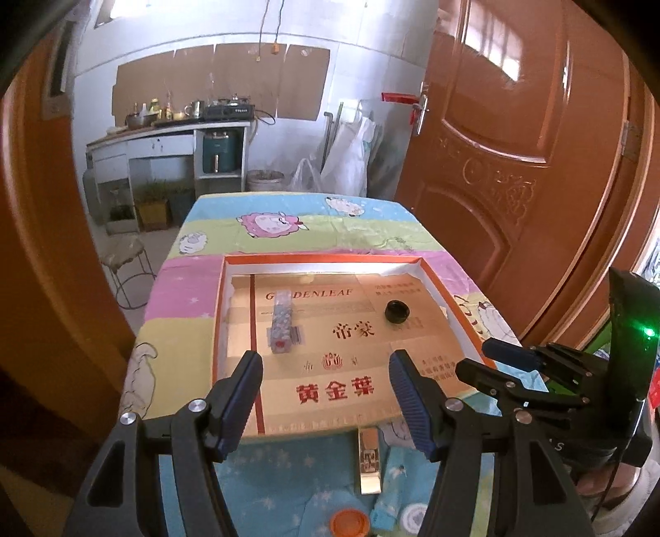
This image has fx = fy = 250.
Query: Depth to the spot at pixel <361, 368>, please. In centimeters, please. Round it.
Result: ~25 centimeters
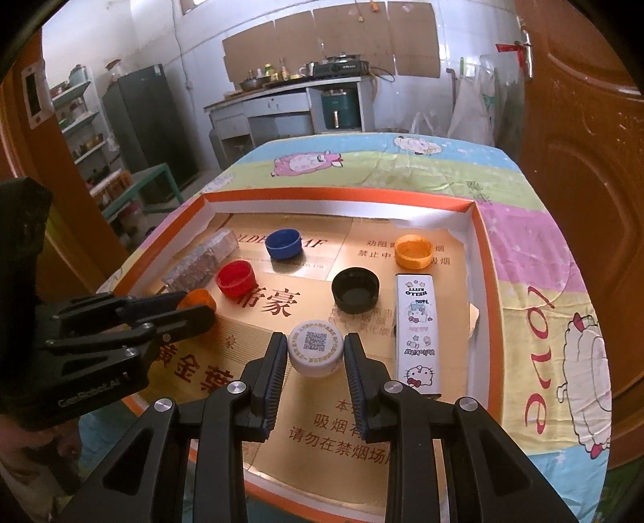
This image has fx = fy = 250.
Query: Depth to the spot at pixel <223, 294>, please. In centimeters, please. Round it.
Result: ~19 centimeters
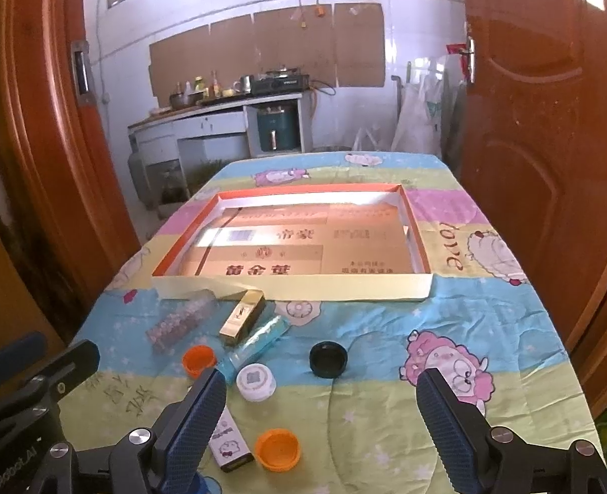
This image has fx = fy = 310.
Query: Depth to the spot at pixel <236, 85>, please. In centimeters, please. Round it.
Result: ~202 centimeters
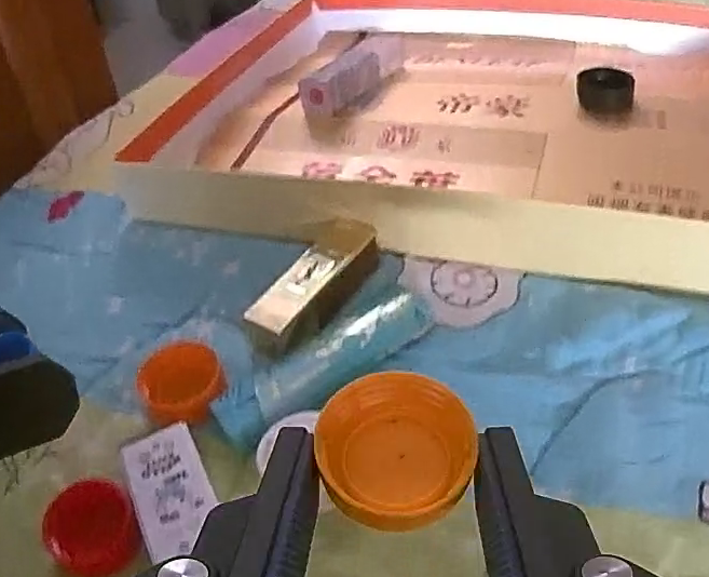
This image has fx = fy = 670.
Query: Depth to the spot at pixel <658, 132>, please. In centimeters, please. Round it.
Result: ~29 centimeters
